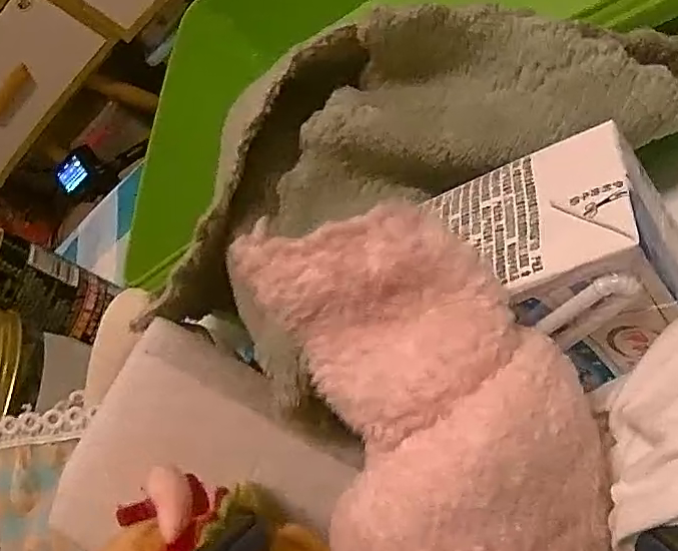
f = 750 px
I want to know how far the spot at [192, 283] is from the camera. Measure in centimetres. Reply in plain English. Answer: The camera sees the spot at [192, 283] at a depth of 21.3 centimetres.
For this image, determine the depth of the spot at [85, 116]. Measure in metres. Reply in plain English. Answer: The spot at [85, 116] is at a depth of 1.283 metres.
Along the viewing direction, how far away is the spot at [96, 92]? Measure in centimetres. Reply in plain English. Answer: The camera is separated from the spot at [96, 92] by 125.0 centimetres.
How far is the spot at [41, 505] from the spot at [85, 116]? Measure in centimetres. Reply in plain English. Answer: The spot at [41, 505] and the spot at [85, 116] sit about 116.9 centimetres from each other.
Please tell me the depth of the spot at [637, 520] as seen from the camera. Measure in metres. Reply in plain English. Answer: Measured from the camera, the spot at [637, 520] is 0.140 metres away.
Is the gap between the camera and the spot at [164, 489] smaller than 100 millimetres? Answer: No.
